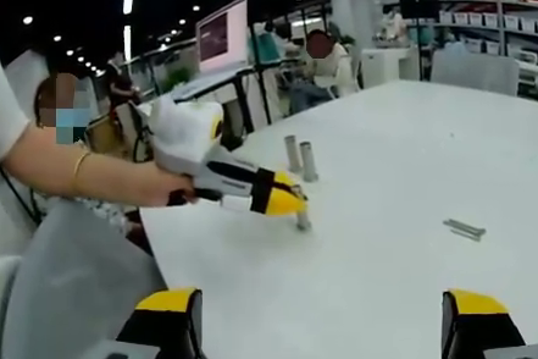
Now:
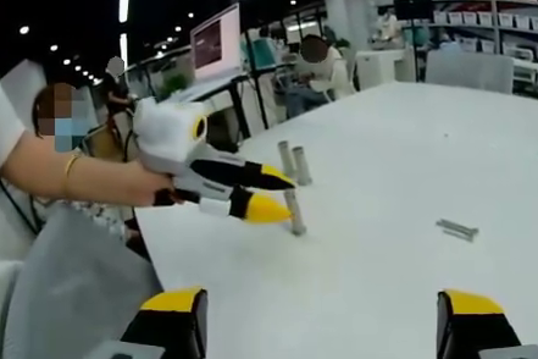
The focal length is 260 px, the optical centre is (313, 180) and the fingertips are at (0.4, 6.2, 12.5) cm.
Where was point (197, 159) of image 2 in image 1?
[213, 160]
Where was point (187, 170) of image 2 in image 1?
[204, 170]
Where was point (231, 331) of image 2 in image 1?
[234, 328]
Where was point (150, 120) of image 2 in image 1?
[168, 120]
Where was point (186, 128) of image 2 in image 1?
[204, 129]
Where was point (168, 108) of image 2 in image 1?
[186, 107]
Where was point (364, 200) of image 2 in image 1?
[370, 198]
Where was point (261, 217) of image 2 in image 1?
[275, 211]
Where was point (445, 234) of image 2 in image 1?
[452, 234]
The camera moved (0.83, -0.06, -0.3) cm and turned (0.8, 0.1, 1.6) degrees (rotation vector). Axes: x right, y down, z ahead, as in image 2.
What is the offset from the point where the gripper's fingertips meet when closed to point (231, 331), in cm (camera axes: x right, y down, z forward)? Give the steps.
Match in image 1: (234, 328)
Lens distortion: too large to triangulate
Depth by eye ≈ 21.4 cm
Right of the camera ≈ -8.0 cm
Down from the camera ≈ 14.8 cm
From the fingertips = (right, down, depth) − fingertips = (-8.0, 14.8, 21.4) − (0.4, 6.2, 12.5) = (-8.4, 8.6, 8.9) cm
If I closed now, would that point be between the fingertips? no
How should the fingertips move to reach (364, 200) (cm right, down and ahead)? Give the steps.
Match in image 1: (370, 198)
Lens distortion: small
Without the rotation = (370, 198) rotated by (-0.8, -0.1, -1.6) degrees = (370, 200)
Shift in x = 370 − 364 = 6 px, too small to triangulate
Depth by eye ≈ 37.1 cm
Right of the camera ≈ 7.4 cm
Down from the camera ≈ 3.0 cm
From the fingertips = (right, down, depth) − fingertips = (7.4, 3.0, 37.1) − (0.4, 6.2, 12.5) = (7.0, -3.2, 24.6) cm
If I closed now, would that point be between the fingertips? no
